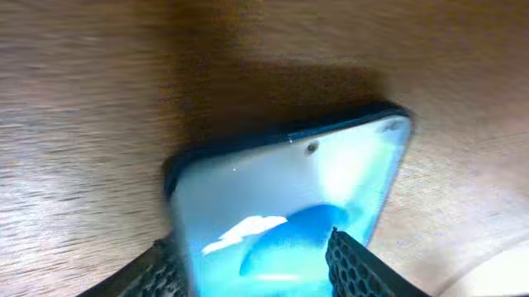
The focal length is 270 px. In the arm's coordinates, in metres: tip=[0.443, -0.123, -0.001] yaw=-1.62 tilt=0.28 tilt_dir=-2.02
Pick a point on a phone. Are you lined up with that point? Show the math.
Phone: at (263, 190)
Going straight down, the gripper lands at: (261, 242)
Error right in the picture ≈ 0.001 m
Error up in the picture ≈ 0.024 m
Picture right, in the arm's axes = (cos(yaw), sin(yaw)) = (cos(-1.62), sin(-1.62)) = (-0.049, -0.999)
Picture up, in the arm's axes = (-sin(yaw), cos(yaw)) = (0.999, -0.049)
Move = error right × picture right + error up × picture up = 0.001 × (-0.049, -0.999) + 0.024 × (0.999, -0.049) = (0.024, -0.002) m
Target = tip + move = (0.443, -0.123) + (0.024, -0.002) = (0.467, -0.125) m
Distance to move = √(0.024² + (-0.002)²) = 0.024 m
Lined up (within 0.02 m)? 0.024 ≥ 0.02, so no
